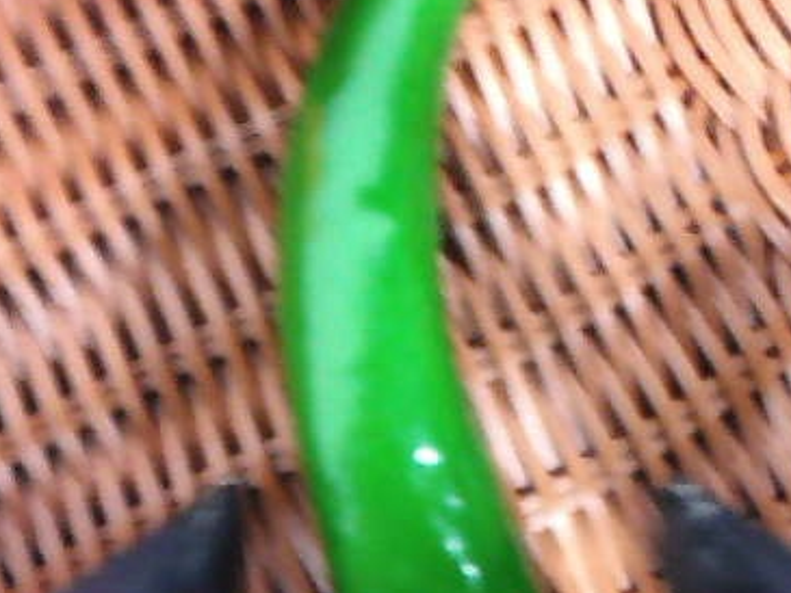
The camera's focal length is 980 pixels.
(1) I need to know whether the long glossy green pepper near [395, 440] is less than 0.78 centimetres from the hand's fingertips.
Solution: Nope
